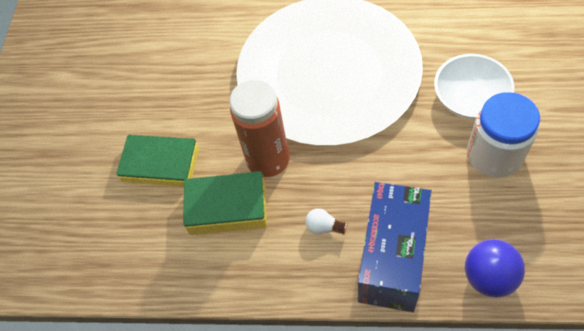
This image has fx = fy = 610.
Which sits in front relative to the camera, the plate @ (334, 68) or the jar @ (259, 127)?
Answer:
The jar.
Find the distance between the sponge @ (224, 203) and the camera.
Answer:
78.2 cm.
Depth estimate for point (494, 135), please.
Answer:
72.8 cm.
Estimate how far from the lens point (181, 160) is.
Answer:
83.1 cm.
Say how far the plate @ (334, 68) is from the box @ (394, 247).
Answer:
32.6 cm.
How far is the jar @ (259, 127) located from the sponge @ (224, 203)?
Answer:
12.2 cm.
